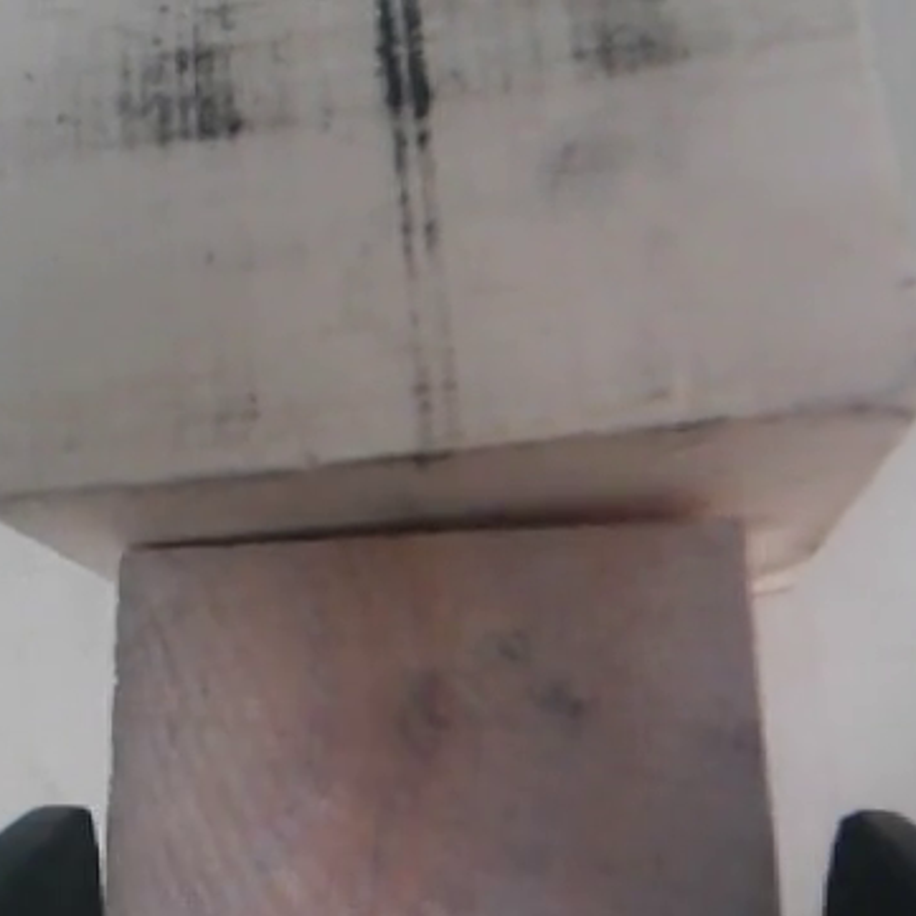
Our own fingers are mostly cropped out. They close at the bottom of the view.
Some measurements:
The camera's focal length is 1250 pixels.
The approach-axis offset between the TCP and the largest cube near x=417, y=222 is 0.6cm.
